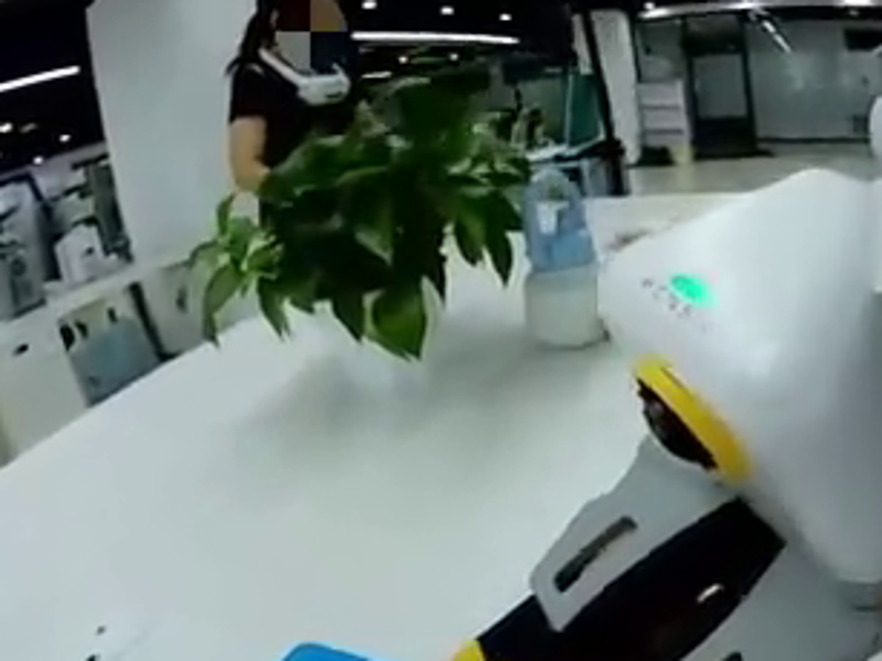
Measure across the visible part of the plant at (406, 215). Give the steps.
Real size: about 33.7 cm
Edges: (265, 318), (504, 144)
Apparent size = sqrt((504 - 265)^2 + (318 - 144)^2) = 296 px
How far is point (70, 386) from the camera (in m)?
2.190
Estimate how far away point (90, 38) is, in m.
2.615
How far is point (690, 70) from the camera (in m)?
5.052
